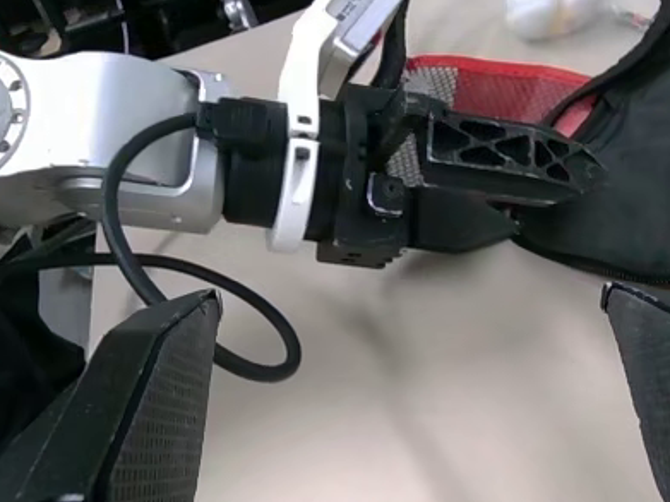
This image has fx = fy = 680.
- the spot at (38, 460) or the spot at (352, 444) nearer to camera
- That would be the spot at (38, 460).
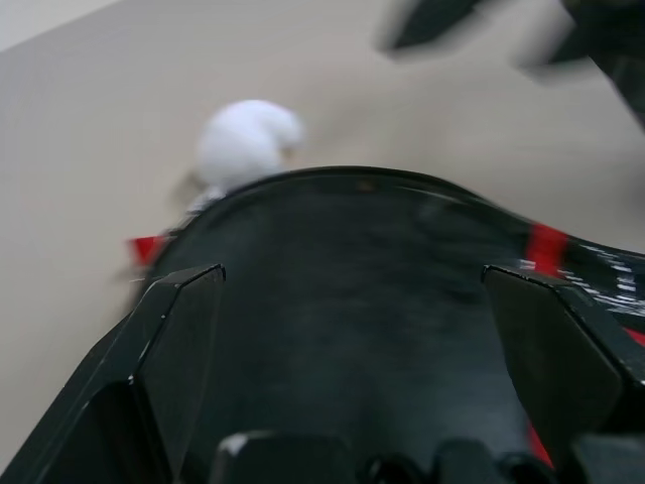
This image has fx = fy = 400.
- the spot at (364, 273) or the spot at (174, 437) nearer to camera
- That would be the spot at (174, 437).
